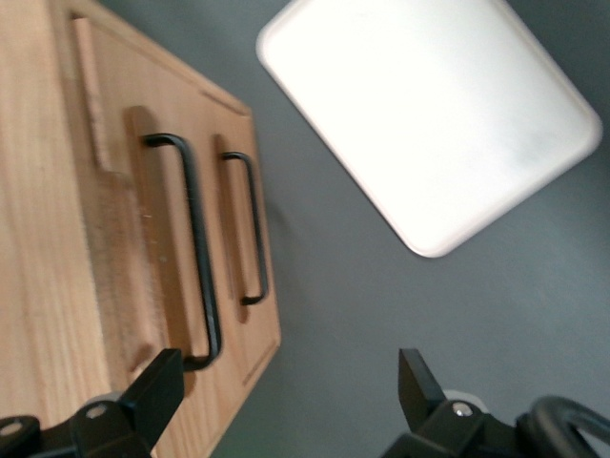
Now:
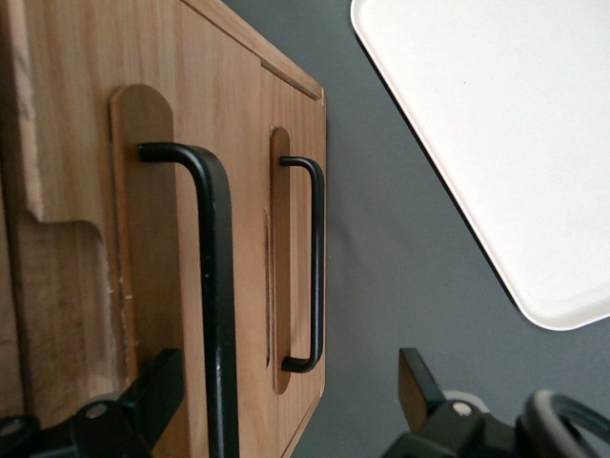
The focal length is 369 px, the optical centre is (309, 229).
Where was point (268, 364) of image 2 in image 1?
[232, 299]
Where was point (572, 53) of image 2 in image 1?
[410, 71]
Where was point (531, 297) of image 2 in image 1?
[414, 240]
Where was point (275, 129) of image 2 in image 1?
[216, 135]
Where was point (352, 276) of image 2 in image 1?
[288, 247]
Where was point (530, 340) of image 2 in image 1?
[419, 271]
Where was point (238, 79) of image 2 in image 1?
[187, 105]
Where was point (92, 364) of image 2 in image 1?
[130, 256]
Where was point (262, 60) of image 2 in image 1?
[203, 89]
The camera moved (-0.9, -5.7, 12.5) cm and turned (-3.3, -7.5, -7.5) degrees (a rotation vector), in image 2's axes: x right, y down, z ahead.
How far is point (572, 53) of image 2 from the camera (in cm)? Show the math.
Same point in image 1: (410, 71)
Lens distortion: small
Without the rotation = (410, 71) rotated by (3.3, 7.5, 7.5) degrees = (491, 56)
Parallax in x = 491 - 572 = -81 px
Pixels from centre = 491 - 309 = 182 px
Depth = (focal length · move right - pixels from centre · move ahead) / parallax = (369 · (-0.9) - 182 · 12.5) / (-81) = (-332.1 - 2275) / (-81) = -2607.1 / (-81) = 32.2 cm
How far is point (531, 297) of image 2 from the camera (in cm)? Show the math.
Same point in image 1: (414, 240)
Lens distortion: small
Without the rotation = (414, 240) rotated by (3.3, 7.5, 7.5) degrees = (467, 236)
Parallax in x = 467 - 531 = -64 px
Pixels from centre = 467 - 309 = 158 px
Depth = (focal length · move right - pixels from centre · move ahead) / parallax = (369 · (-0.9) - 158 · 12.5) / (-64) = (-332.1 - 1975) / (-64) = -2307.1 / (-64) = 36.0 cm
